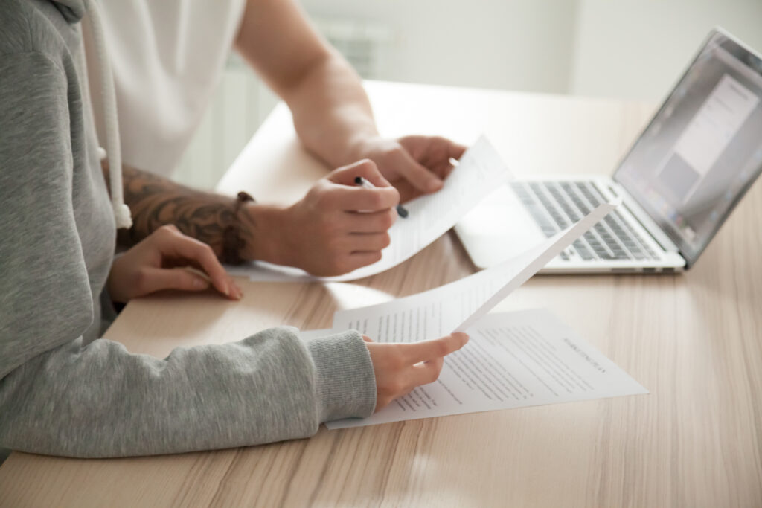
[request] I'm wondering how far the white document page seen at <511, 371> is from the laptop keyboard seen at <571, 210>.
[A] 17 in
[B] 12 in
[reply] B
[request] Is the laptop keyboard or is the white document page seen at <511, 371> the farther one from the camera?
[A] the laptop keyboard
[B] the white document page
[reply] A
